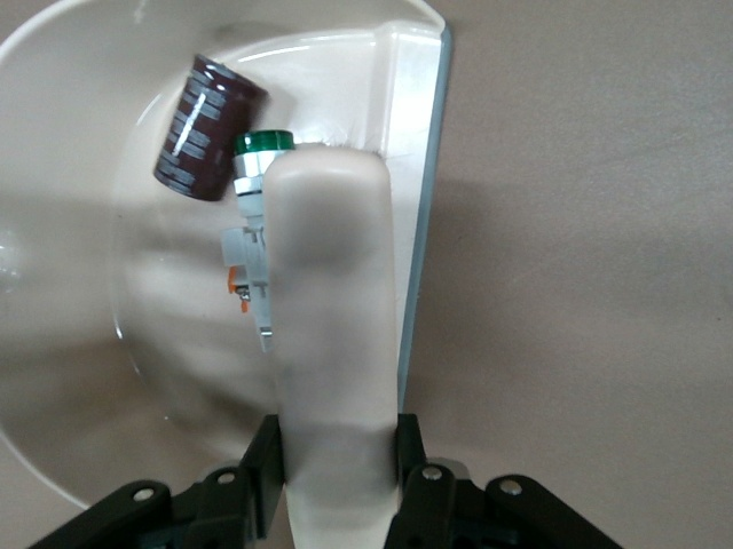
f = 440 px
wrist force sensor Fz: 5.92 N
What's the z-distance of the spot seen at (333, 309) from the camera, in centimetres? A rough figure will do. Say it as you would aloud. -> Thirteen centimetres.
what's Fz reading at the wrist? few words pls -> 5.92 N
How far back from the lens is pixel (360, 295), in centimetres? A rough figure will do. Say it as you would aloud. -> Thirteen centimetres.
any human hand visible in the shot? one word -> No
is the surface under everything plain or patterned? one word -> Plain
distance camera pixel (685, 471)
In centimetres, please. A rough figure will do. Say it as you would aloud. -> Seventeen centimetres.
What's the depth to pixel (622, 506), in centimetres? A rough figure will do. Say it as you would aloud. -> Eighteen centimetres.
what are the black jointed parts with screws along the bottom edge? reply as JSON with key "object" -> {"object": "gripper fingers"}
